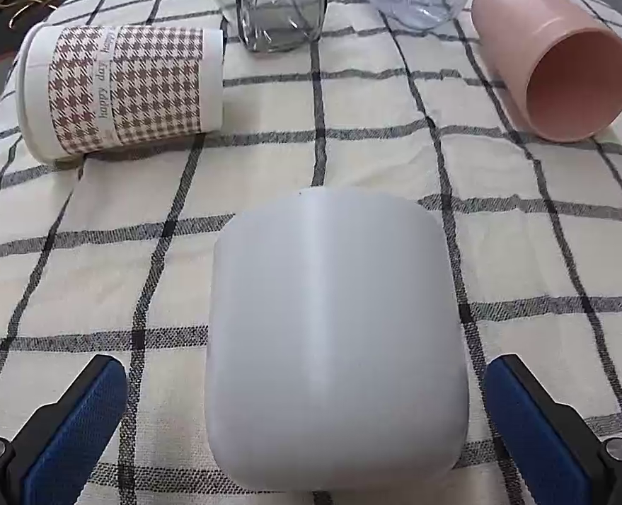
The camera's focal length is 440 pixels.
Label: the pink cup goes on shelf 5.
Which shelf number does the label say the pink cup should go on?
The label says the pink cup should go on shelf 5.

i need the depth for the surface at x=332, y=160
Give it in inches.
around 7.9 in

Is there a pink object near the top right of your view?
Yes, there is.

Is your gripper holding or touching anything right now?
No, your jaws are open on either side of the smooth white object, with visible gaps and no clear contact.

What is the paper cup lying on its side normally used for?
Holding drinks

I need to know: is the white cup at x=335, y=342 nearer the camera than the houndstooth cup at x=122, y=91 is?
yes

